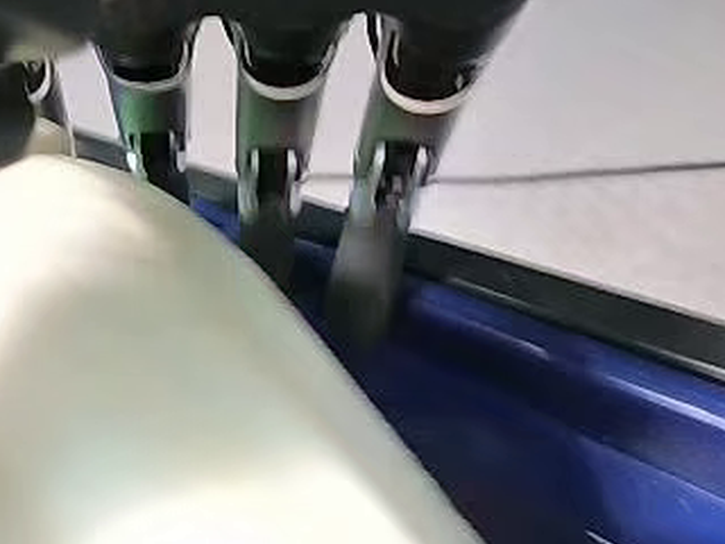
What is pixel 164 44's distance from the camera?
0.13 m

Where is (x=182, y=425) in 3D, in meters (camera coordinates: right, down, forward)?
(-0.027, 0.023, 0.106)

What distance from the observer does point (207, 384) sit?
0.354 feet

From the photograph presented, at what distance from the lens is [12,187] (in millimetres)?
117

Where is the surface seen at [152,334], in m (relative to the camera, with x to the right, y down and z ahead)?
(-0.032, 0.009, 0.109)

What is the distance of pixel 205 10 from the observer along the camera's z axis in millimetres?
83

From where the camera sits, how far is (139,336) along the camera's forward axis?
0.357ft

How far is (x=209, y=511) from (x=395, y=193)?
6.8 cm

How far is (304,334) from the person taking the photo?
116mm

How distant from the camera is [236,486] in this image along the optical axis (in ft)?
0.34

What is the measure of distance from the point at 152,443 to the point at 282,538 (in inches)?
0.97

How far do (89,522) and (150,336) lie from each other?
0.03 metres

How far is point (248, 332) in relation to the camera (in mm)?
112

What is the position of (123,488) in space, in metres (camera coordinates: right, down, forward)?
(-0.036, 0.032, 0.102)

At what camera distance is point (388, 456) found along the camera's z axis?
111mm
